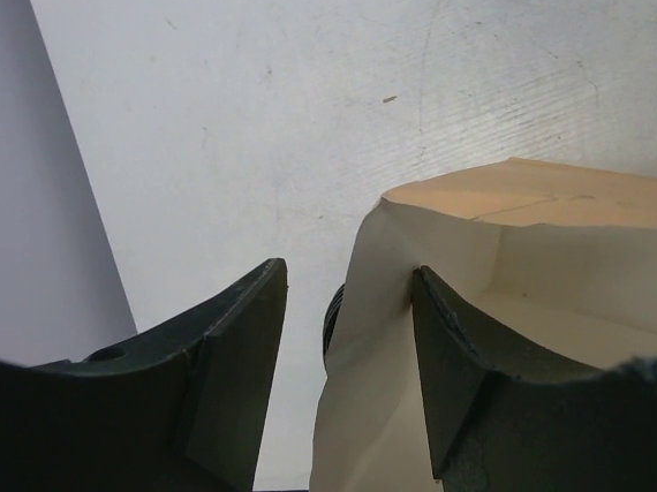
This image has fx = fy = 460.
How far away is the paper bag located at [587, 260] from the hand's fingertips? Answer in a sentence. Measured from the fingertips, the paper bag located at [587, 260] is 9.9 in away.
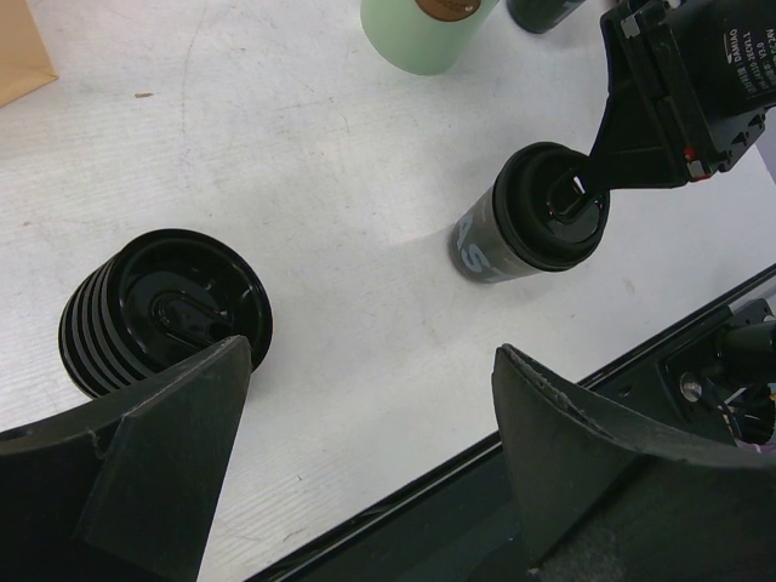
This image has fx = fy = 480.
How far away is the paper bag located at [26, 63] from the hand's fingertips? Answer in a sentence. Measured from the fingertips, the paper bag located at [26, 63] is 12.7 in away.
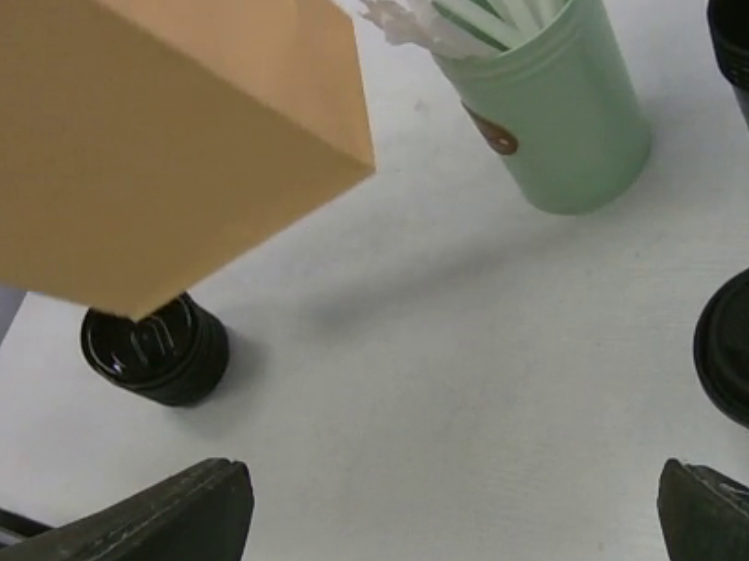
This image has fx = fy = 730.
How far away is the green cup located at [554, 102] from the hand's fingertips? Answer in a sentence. Measured from the fingertips, the green cup located at [554, 102] is 13.4 in away.
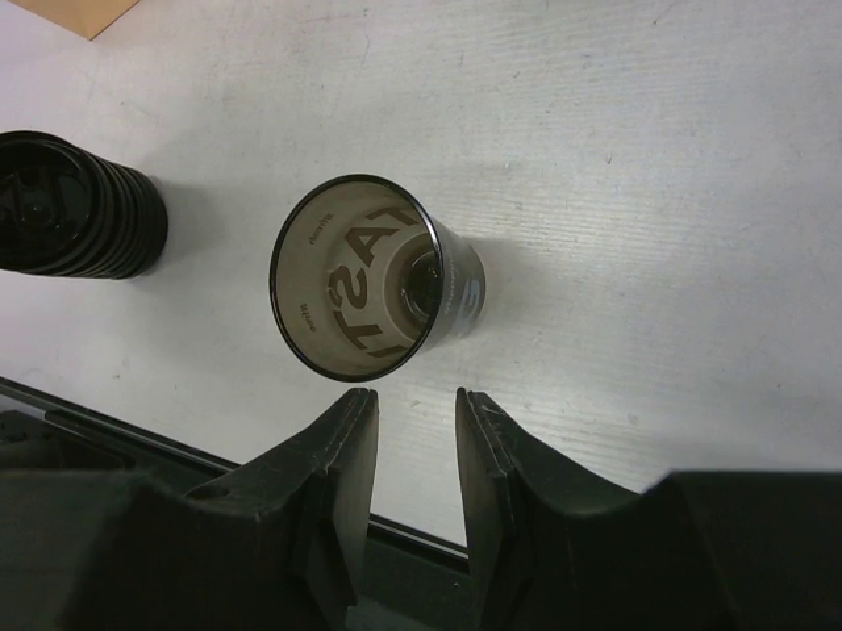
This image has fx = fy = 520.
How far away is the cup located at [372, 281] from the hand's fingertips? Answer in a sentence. Measured from the fingertips, the cup located at [372, 281] is 5.9 in away.
